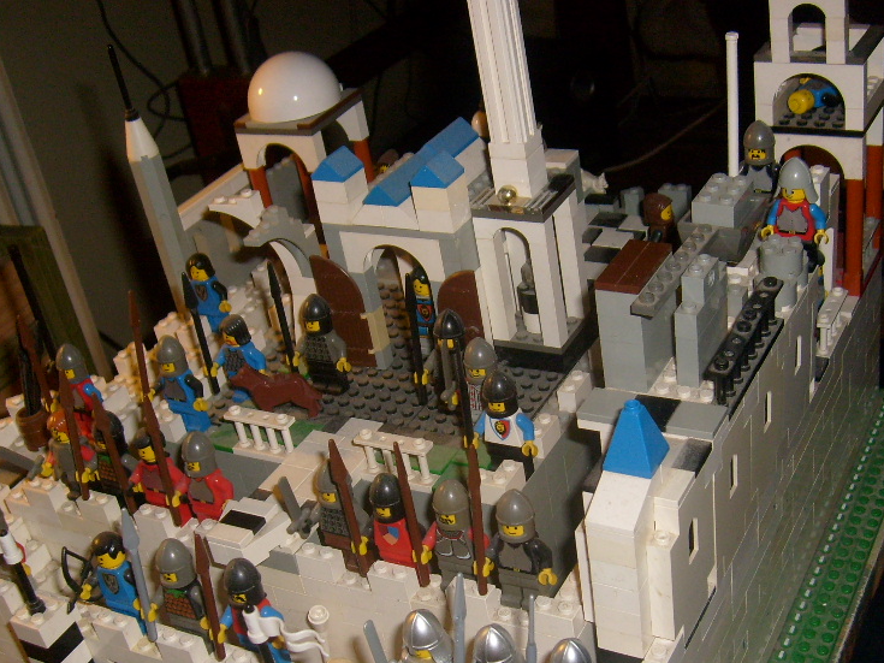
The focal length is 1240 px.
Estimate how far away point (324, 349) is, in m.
0.534
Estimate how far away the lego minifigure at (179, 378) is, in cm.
52.7
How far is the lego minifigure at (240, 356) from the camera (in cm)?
54.7
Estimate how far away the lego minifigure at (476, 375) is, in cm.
48.0
